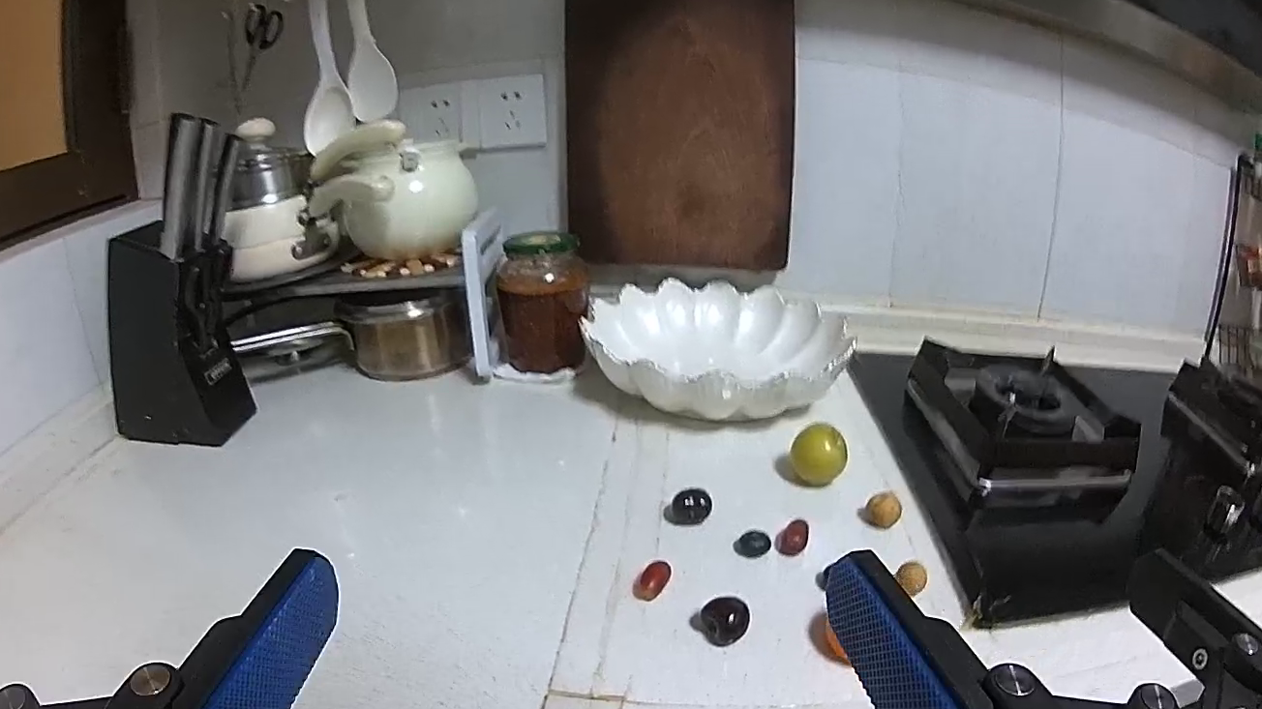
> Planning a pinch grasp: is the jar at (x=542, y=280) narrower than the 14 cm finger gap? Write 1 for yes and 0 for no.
1
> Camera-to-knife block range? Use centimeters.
49.3 cm
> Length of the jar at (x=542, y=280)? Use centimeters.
15.2 cm
